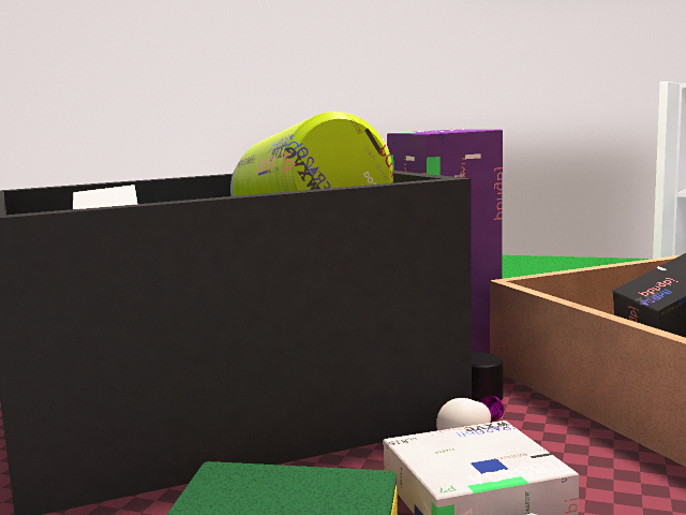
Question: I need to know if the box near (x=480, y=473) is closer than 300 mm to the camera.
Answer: No

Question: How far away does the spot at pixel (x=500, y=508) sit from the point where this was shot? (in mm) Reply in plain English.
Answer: The spot at pixel (x=500, y=508) lies at roughly 395 mm from the camera.

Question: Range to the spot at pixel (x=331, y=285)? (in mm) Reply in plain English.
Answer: The image puts the spot at pixel (x=331, y=285) at a depth of 476 mm.

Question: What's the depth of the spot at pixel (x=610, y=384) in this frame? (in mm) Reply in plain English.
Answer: The spot at pixel (x=610, y=384) is at a depth of 517 mm.

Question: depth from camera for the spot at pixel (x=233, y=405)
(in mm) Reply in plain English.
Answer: From where the picture was taken, the spot at pixel (x=233, y=405) is about 461 mm away.

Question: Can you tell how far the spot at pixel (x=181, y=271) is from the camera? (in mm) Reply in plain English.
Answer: The distance from the camera to the spot at pixel (x=181, y=271) is 435 mm.

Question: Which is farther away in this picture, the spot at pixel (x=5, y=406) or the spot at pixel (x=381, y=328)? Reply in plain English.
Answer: Of the pair the spot at pixel (x=5, y=406) and the spot at pixel (x=381, y=328), the one farther out is the spot at pixel (x=381, y=328).

